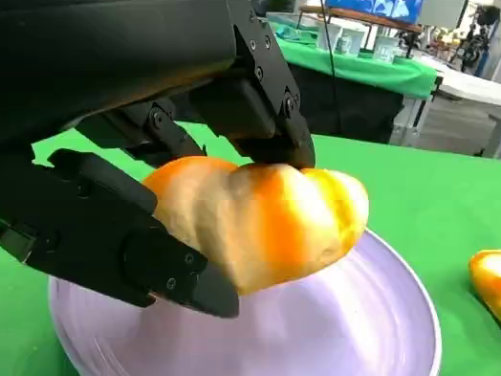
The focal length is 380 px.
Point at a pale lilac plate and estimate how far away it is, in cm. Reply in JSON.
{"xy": [351, 331], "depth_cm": 19.7}
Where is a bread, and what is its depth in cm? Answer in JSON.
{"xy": [272, 222], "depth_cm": 12.8}
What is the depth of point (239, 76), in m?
0.11
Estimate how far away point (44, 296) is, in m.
0.19
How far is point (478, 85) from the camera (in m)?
1.15
